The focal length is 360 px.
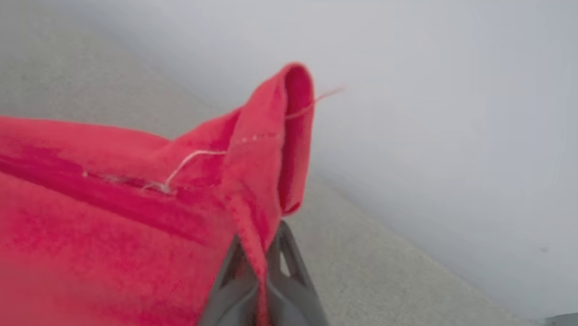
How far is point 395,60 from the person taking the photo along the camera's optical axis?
334 millimetres

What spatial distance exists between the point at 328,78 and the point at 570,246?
0.32m

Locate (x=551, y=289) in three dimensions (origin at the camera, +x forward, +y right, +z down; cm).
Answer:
(46.1, 32.1, 15.6)

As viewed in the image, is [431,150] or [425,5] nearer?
[425,5]

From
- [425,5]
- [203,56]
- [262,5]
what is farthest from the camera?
[203,56]

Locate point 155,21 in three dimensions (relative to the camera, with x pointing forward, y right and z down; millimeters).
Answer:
(437, -167, -177)

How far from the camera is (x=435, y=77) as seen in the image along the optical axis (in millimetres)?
329

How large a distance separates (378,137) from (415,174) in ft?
0.21

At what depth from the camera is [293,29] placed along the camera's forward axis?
358 mm

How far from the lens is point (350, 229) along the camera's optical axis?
322mm

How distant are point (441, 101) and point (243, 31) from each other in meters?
0.21

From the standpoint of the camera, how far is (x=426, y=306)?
0.30m

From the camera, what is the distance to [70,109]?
0.32 m

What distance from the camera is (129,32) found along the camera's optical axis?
1.559ft

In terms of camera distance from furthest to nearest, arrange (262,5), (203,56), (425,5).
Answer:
1. (203,56)
2. (262,5)
3. (425,5)

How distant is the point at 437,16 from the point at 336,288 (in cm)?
22.7

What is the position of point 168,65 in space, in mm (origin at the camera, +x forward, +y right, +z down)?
(489, -169, -137)

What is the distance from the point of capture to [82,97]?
1.083ft

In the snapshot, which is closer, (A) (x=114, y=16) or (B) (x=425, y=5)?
(B) (x=425, y=5)

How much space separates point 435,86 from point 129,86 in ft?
0.95

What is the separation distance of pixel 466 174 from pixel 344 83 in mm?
163

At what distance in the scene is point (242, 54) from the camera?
41.3cm

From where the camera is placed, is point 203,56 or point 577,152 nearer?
point 577,152
